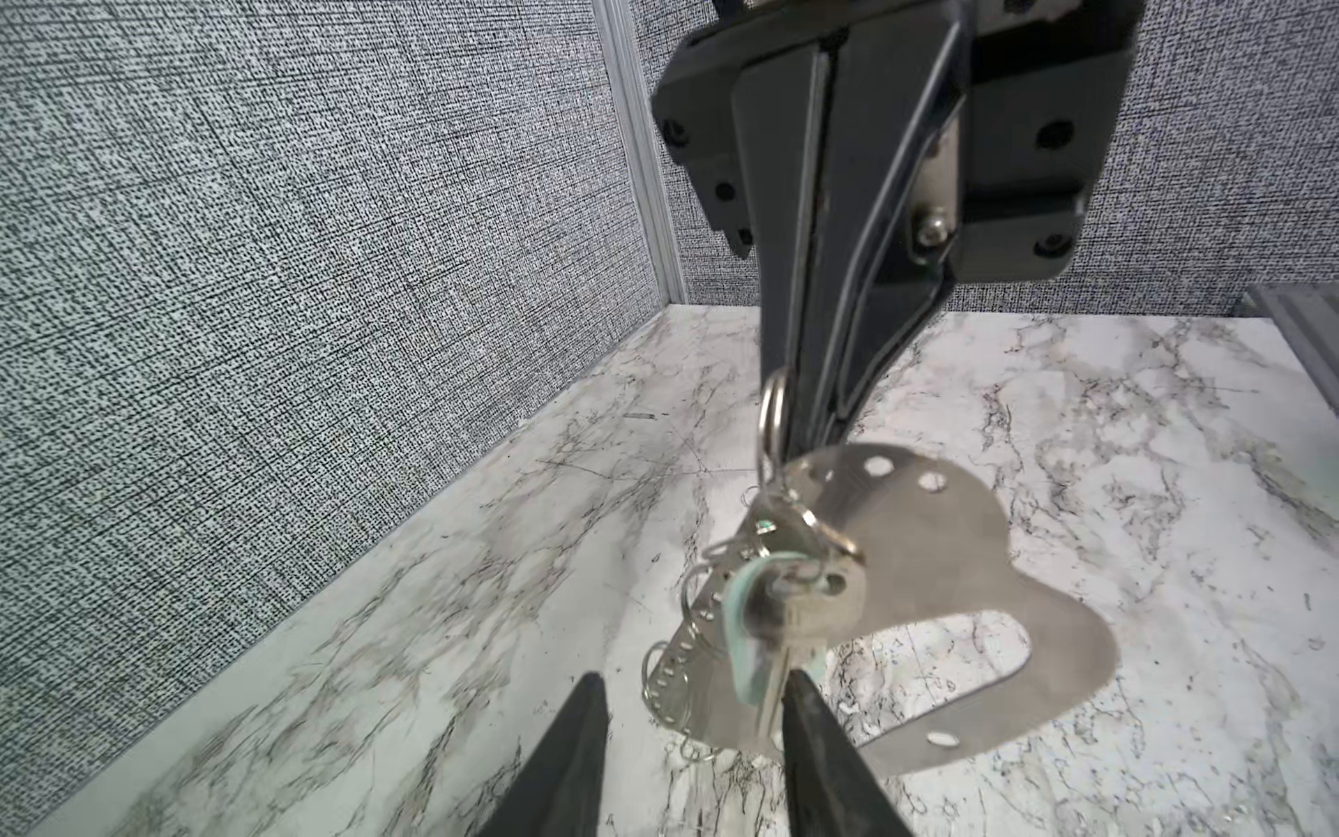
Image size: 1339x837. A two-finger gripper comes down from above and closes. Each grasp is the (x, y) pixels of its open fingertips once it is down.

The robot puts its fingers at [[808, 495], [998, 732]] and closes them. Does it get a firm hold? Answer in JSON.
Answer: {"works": true}

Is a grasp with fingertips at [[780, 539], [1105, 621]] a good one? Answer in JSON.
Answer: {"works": false, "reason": "slips"}

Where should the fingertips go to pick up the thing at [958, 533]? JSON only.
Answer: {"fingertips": [[642, 616], [1052, 545]]}

